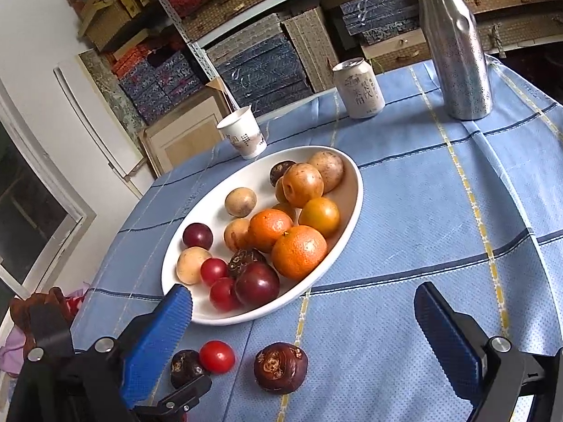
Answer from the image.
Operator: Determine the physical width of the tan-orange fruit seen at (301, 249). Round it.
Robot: 5 centimetres
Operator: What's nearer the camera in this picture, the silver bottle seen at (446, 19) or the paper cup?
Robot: the silver bottle
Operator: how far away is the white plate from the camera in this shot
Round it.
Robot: 39 centimetres
